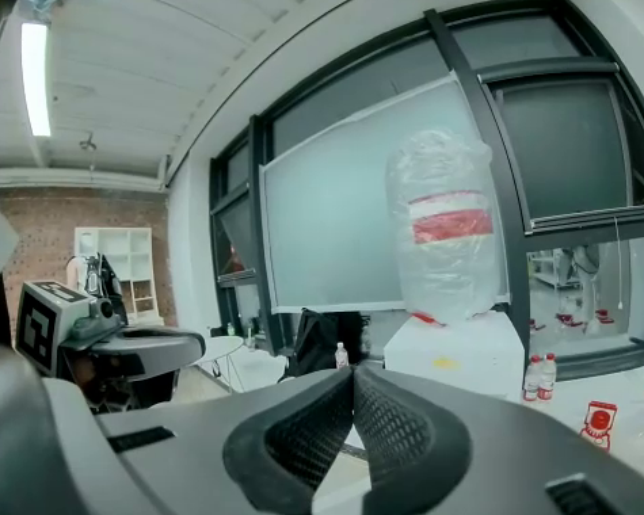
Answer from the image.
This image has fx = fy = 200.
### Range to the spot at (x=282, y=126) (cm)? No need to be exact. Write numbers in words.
One hundred eighty-five centimetres

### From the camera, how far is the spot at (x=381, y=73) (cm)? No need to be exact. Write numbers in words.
One hundred seventeen centimetres

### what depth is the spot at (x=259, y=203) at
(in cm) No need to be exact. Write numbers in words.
One hundred ninety-one centimetres

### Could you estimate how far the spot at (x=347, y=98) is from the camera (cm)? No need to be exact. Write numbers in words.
One hundred thirty-six centimetres

